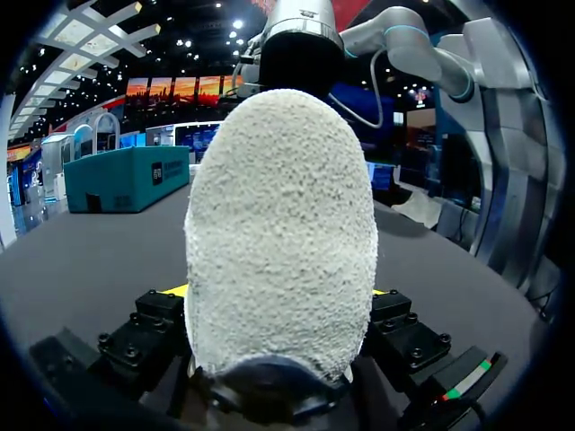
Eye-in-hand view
Q1. The surface at [172, 105] and the surface at [134, 264]: which is further from the camera?
A1. the surface at [172, 105]

Q2. The surface at [383, 316] and the surface at [158, 139]: which is further from the camera?
A2. the surface at [158, 139]

Q3. The surface at [125, 170] and the surface at [393, 256]: which is further from the camera?
A3. the surface at [125, 170]

Q4. How far from the camera would you say the surface at [141, 233] is?
A4. 23.8 centimetres

